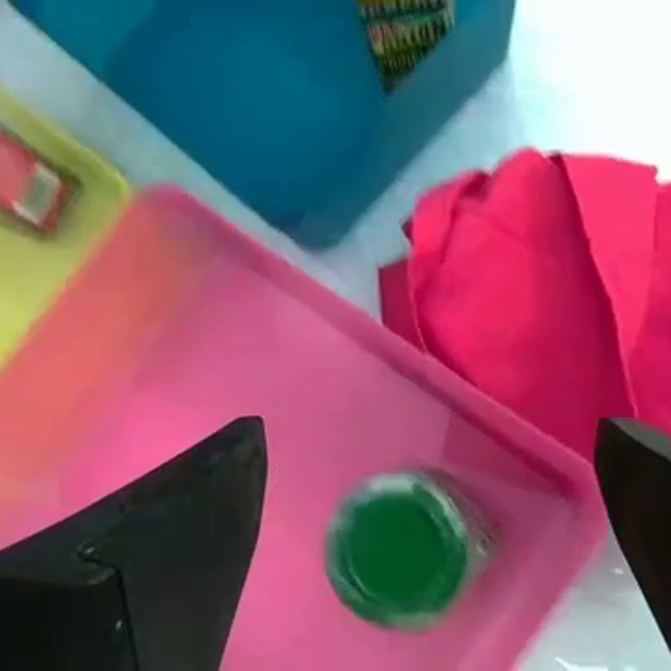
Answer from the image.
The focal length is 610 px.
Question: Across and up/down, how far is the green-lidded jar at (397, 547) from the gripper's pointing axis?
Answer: You'd move 0.004 m to the left and 0.065 m down.

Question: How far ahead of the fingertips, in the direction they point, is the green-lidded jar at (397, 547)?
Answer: It's 0.050 m.

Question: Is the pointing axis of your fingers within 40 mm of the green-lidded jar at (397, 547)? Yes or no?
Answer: no

